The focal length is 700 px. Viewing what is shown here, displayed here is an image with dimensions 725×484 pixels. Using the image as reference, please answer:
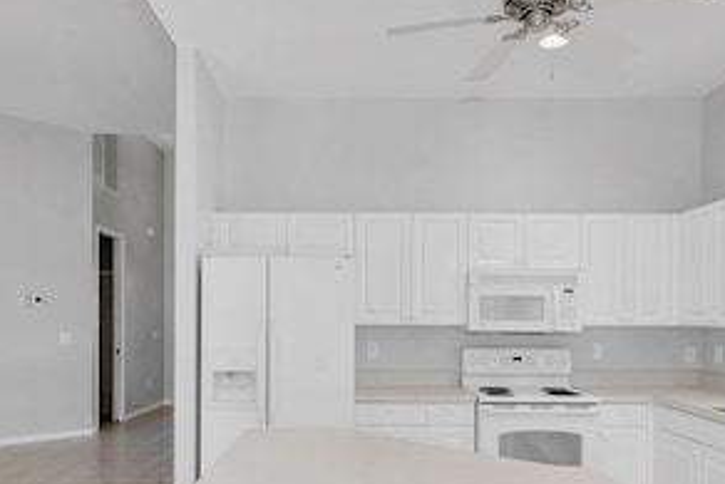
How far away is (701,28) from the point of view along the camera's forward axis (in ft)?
13.1

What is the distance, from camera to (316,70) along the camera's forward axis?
4.62 meters

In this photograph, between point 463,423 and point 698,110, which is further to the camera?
point 698,110

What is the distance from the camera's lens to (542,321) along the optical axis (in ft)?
14.8

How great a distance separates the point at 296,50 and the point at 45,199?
14.4ft

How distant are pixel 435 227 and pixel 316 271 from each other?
1.02 metres

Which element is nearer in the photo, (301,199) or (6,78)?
(301,199)

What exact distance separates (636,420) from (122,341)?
6.90 meters

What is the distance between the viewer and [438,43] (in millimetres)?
4187

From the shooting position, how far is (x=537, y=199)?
5.11m

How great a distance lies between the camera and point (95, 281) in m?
7.85

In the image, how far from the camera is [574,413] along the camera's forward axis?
409 cm

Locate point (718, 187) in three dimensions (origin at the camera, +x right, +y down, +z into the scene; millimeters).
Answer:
(2399, -336, 4879)

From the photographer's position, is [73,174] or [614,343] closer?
[614,343]

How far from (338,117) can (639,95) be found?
2.09m

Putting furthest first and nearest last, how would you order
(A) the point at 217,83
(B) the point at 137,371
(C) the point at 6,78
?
1. (B) the point at 137,371
2. (C) the point at 6,78
3. (A) the point at 217,83

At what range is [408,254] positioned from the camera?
468 cm

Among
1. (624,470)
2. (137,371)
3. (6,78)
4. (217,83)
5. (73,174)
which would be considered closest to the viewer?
(624,470)

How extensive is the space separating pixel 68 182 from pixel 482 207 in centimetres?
478

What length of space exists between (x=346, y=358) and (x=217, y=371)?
0.75 metres

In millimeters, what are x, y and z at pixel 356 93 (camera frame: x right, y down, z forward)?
(-44, -984, 5057)

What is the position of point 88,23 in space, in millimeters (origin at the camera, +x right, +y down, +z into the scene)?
(-1815, -1401, 4922)

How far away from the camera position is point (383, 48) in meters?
4.26
